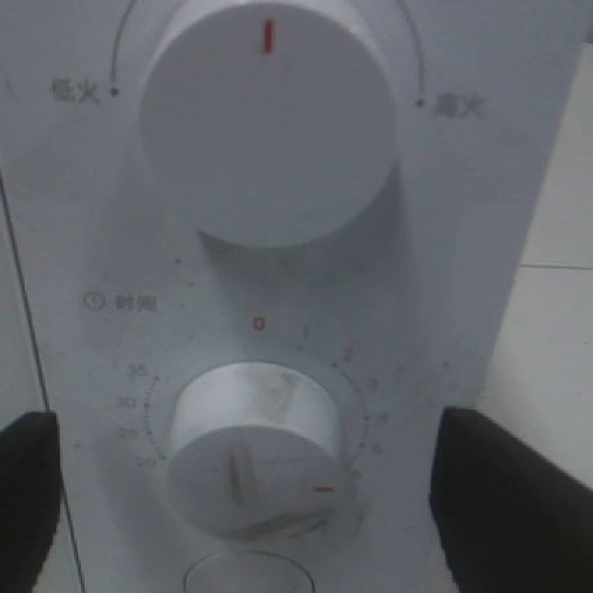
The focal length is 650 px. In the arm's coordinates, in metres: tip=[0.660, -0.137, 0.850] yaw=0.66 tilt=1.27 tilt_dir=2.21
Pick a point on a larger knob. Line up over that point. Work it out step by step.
Larger knob: at (270, 124)
Spot straight below the gripper: (246, 477)
Error right in the picture ~ -0.001 m
Error up in the picture ~ 0.008 m
Picture right, in the arm's axes = (cos(yaw), sin(yaw)) = (cos(0.66), sin(0.66)) = (0.790, 0.613)
Picture up, in the arm's axes = (-sin(yaw), cos(yaw)) = (-0.613, 0.790)
Move = error right * picture right + error up * picture up = -0.001 * (0.790, 0.613) + 0.008 * (-0.613, 0.790) = (-0.006, 0.006) m
Target = tip + move = (0.660, -0.137) + (-0.006, 0.006) = (0.654, -0.131) m
Length of the move = sqrt((-0.006)**2 + 0.006**2) = 0.008 m
Already lined up (within 0.02 m)? 0.008 < 0.02, so yes
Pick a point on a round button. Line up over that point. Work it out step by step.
Round button: at (248, 585)
Spot straight below the gripper: (246, 477)
Error right in the picture ~ 0.006 m
Error up in the picture ~ 0.014 m (measured parallel to the ground, though from here the point appears below the landing spot)
Picture right, in the arm's axes = (cos(yaw), sin(yaw)) = (cos(0.66), sin(0.66)) = (0.790, 0.613)
Picture up, in the arm's axes = (-sin(yaw), cos(yaw)) = (-0.613, 0.790)
Move = error right * picture right + error up * picture up = 0.006 * (0.790, 0.613) + 0.014 * (-0.613, 0.790) = (-0.004, 0.015) m
Target = tip + move = (0.660, -0.137) + (-0.004, 0.015) = (0.656, -0.122) m
Length of the move = sqrt((-0.004)**2 + 0.015**2) = 0.016 m
Already lined up (within 0.02 m)? 0.016 < 0.02, so yes
